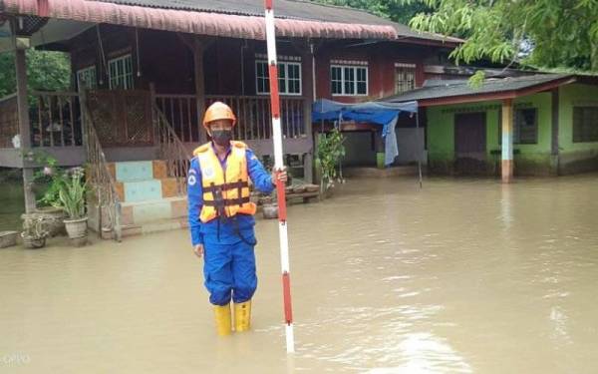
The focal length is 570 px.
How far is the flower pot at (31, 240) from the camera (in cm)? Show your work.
Edge pixels: (20, 238), (46, 241)
True size: about 38.2 cm
Size in the image = sqrt((46 - 20)^2 + (241 - 238)^2) = 26 px
Distance = focal length * true size / size in the image = 570 * 38.2 / 26 = 837.5 cm
